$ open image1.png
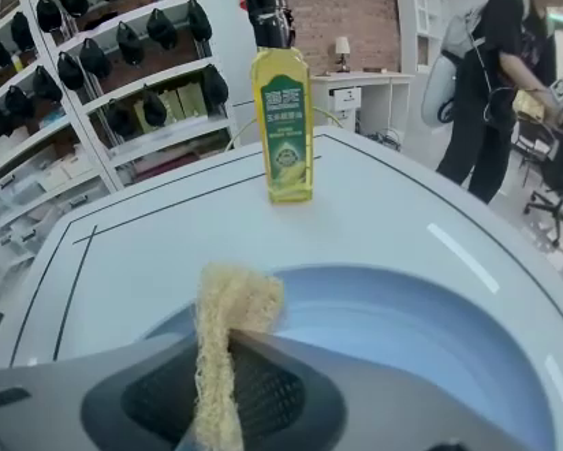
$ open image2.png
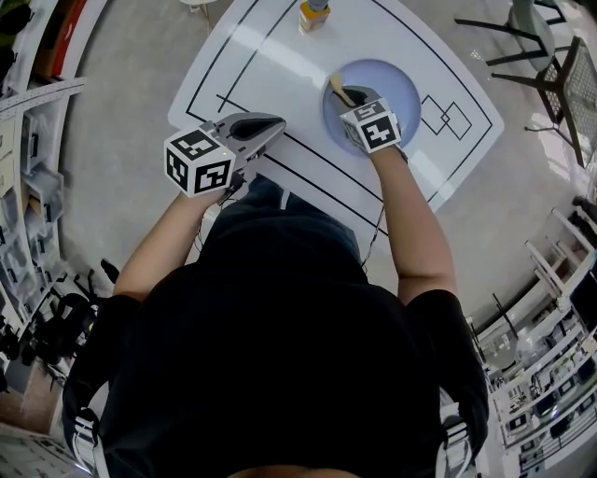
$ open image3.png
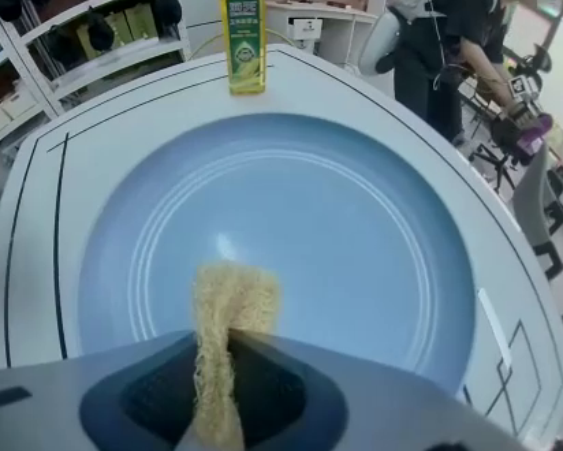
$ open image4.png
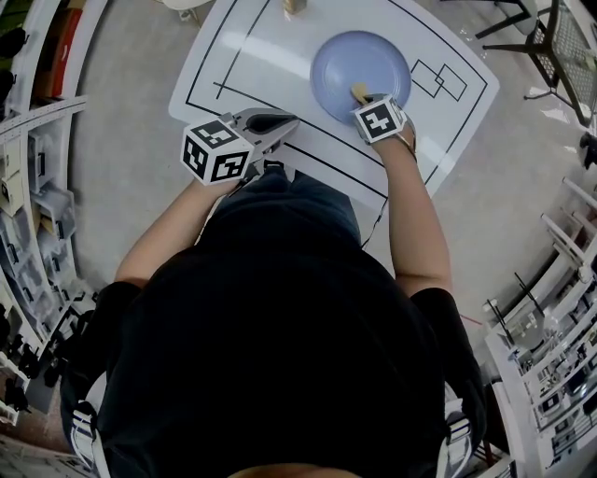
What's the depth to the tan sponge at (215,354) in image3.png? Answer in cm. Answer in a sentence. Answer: From the lens, the tan sponge at (215,354) in image3.png is about 8.2 cm away.
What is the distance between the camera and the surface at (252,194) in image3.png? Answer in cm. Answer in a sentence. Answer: Measured from the camera, the surface at (252,194) in image3.png is 16.0 cm away.
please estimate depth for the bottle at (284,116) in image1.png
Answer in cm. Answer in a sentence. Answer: The z-distance from the camera to the bottle at (284,116) in image1.png is 16.8 cm.
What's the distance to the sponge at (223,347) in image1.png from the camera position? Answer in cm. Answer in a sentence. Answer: Relative to the camera, the sponge at (223,347) in image1.png sits at a depth of 8.9 cm.
